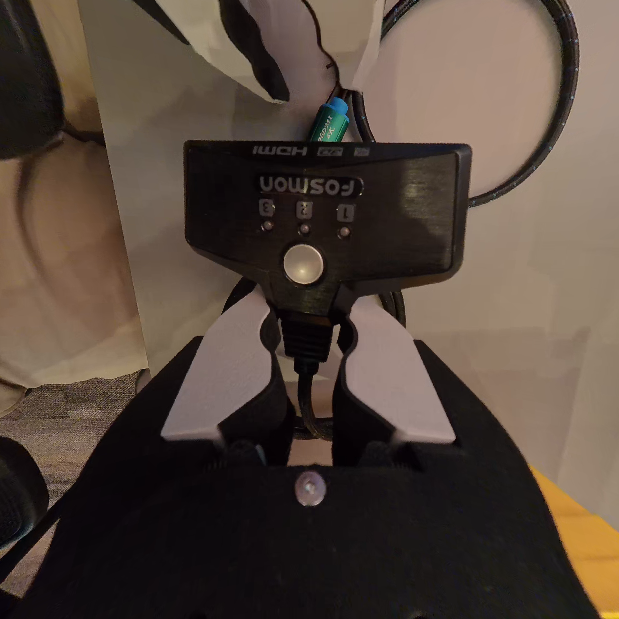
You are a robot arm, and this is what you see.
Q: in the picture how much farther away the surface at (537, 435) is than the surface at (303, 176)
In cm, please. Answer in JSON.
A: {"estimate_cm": 14.4}
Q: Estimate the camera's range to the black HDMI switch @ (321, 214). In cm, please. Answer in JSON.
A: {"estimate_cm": 8.5}
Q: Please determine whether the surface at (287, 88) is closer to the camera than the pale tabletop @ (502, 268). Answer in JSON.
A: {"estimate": true}
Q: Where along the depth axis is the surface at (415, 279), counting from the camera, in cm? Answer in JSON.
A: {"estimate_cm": 8.6}
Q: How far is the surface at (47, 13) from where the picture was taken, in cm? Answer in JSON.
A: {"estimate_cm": 17.9}
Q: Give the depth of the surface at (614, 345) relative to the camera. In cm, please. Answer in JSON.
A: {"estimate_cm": 20.7}
